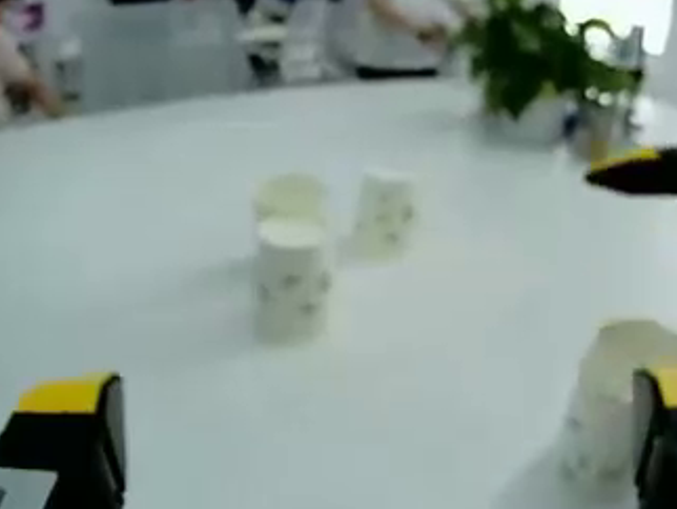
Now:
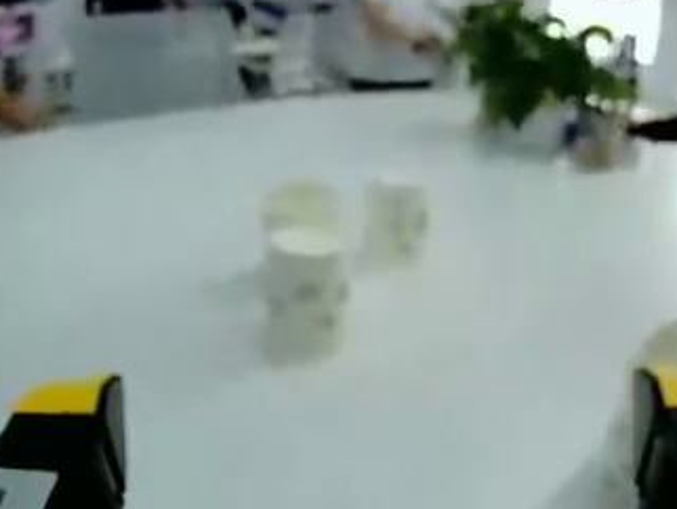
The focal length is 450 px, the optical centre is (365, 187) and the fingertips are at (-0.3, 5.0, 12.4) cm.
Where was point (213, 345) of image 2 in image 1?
[207, 335]
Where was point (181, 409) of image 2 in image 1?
[175, 393]
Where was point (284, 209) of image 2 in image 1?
[273, 202]
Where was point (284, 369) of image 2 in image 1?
[273, 357]
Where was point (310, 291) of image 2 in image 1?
[293, 280]
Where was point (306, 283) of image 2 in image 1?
[290, 273]
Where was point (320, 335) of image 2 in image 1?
[303, 322]
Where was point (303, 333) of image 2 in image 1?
[288, 320]
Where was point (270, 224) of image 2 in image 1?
[261, 215]
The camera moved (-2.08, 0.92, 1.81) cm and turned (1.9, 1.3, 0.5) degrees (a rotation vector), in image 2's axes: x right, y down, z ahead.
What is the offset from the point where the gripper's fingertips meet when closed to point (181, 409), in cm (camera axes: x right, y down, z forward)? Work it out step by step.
Match in image 1: (175, 393)
Lens distortion: too large to triangulate
Depth by eye: about 24.6 cm
Right of the camera: about -11.8 cm
Down from the camera: about 14.3 cm
From the fingertips = (right, down, depth) - fingertips = (-11.8, 14.3, 24.6) - (-0.3, 5.0, 12.4) = (-11.5, 9.3, 12.2) cm
Between the fingers? no
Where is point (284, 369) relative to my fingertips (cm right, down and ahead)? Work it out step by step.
Match in image 1: (273, 357)
Lens distortion: too large to triangulate
Depth by eye: about 29.3 cm
Right of the camera: about -5.6 cm
Down from the camera: about 12.7 cm
From the fingertips = (right, down, depth) - fingertips = (-5.6, 12.7, 29.3) - (-0.3, 5.0, 12.4) = (-5.3, 7.7, 16.9) cm
Between the fingers? no
